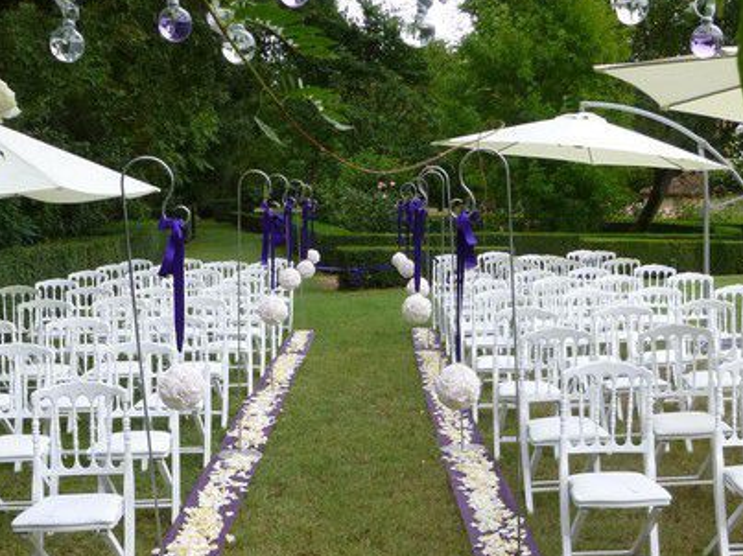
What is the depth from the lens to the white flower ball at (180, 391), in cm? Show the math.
Edge pixels: (157, 388), (210, 388)
True size across the line of sight ≈ 23.3 cm
Apparent size = 210 − 157 = 53 px
Focal length ≈ 1120 px
Depth = focal length × true size ÷ apparent size = 1120 × 23.3 ÷ 53 = 492.4 cm
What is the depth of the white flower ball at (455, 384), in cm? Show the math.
Edge pixels: (458, 363), (458, 410)
True size across the line of sight ≈ 19.6 cm
Apparent size = 410 − 363 = 47 px
Depth = focal length × true size ÷ apparent size = 1120 × 19.6 ÷ 47 = 467.1 cm
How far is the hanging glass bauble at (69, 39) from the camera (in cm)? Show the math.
Edge pixels: (66, 19), (67, 64)
True size across the line of sight ≈ 9.7 cm
Apparent size = √((67 − 66)² + (64 − 19)²) = 45 px
Depth = focal length × true size ÷ apparent size = 1120 × 9.7 ÷ 45 = 241.4 cm
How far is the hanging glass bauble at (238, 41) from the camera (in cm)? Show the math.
Edge pixels: (238, 22), (238, 66)
True size across the line of sight ≈ 8.4 cm
Apparent size = 66 − 22 = 44 px
Depth = focal length × true size ÷ apparent size = 1120 × 8.4 ÷ 44 = 213.8 cm
